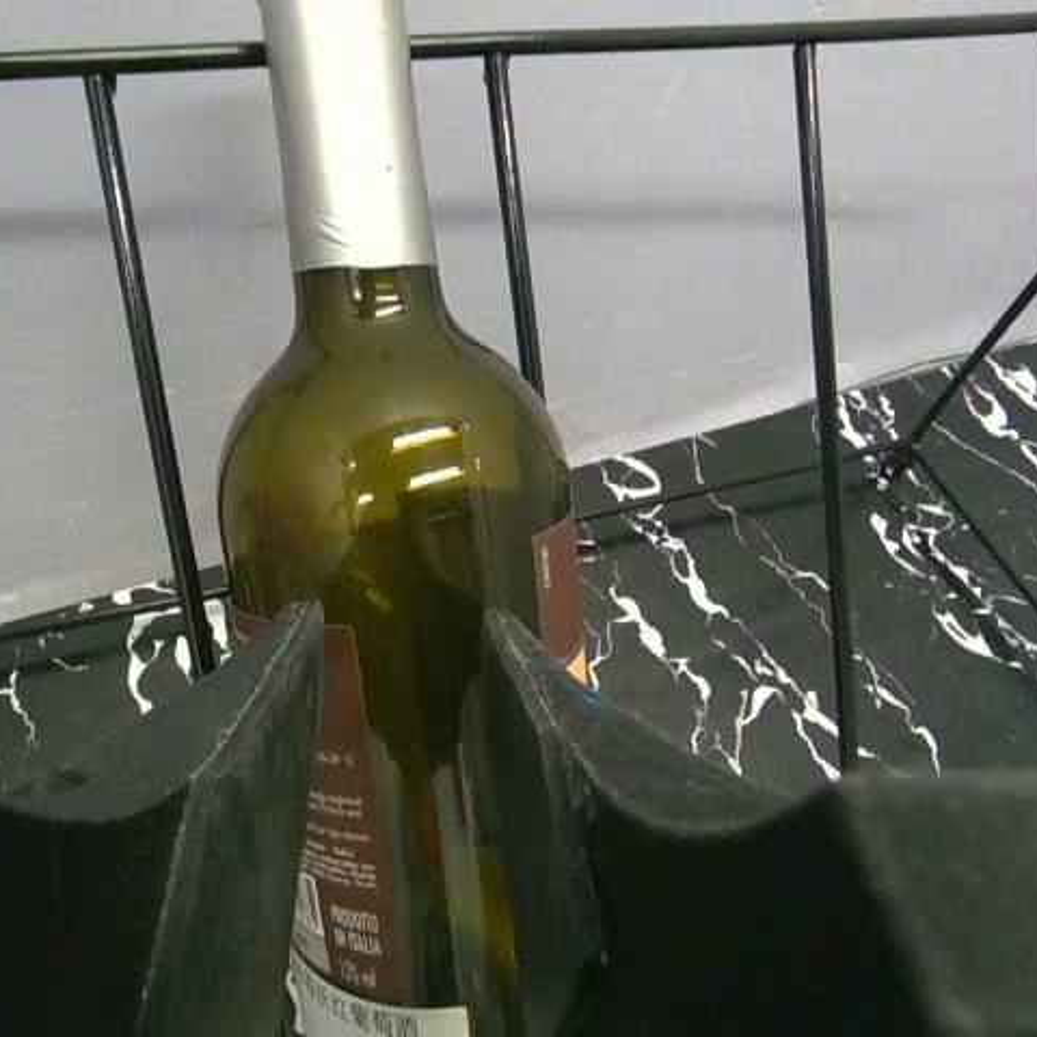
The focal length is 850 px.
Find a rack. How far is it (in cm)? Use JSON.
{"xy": [98, 70], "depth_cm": 15.4}
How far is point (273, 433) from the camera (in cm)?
15.6
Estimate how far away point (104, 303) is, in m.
0.247
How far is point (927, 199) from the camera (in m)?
0.368
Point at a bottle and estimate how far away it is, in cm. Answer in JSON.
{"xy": [396, 491], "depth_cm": 14.8}
